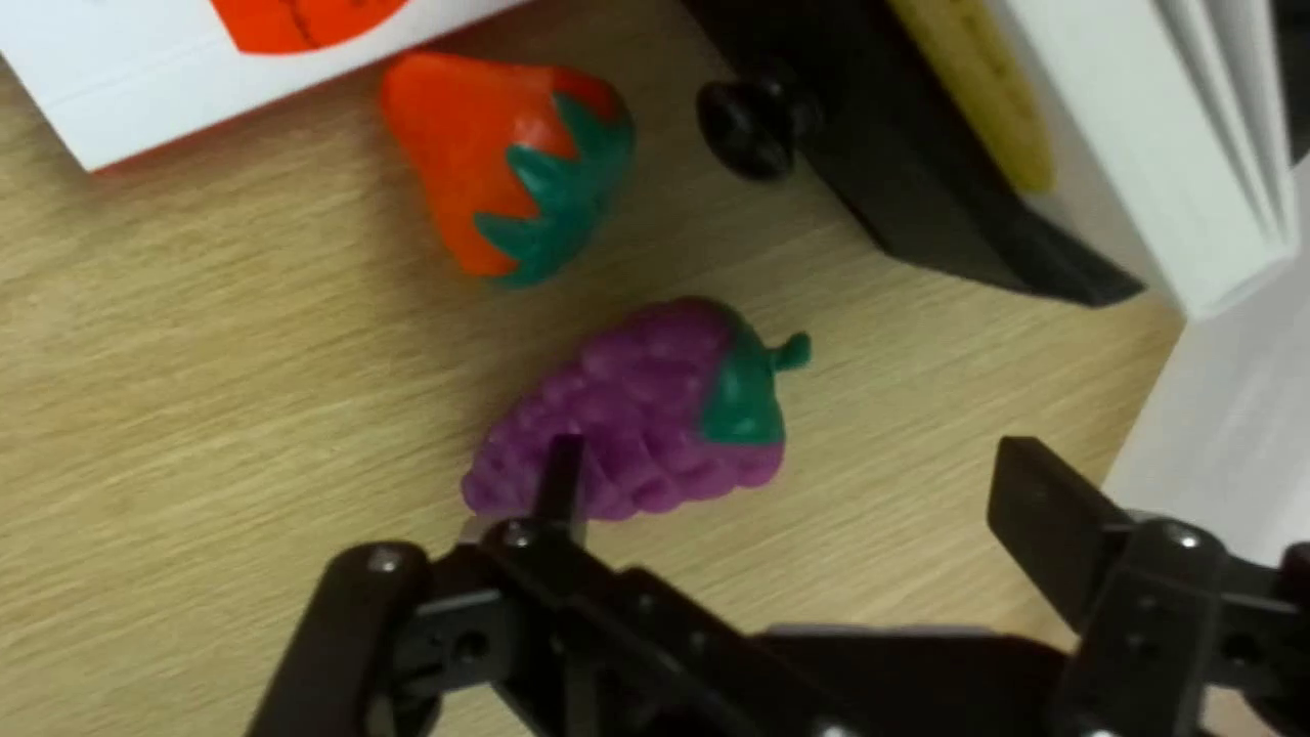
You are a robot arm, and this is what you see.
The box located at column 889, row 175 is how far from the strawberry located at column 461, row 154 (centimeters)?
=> It's about 7.9 centimeters.
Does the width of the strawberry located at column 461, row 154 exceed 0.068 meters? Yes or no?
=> no
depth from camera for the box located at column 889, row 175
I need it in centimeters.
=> That's 14.2 centimeters.
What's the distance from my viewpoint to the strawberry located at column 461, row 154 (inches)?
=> About 5.2 inches.
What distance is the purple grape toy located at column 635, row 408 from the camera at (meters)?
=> Depth: 0.162 meters.
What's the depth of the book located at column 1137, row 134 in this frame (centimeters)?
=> Close to 7.7 centimeters.
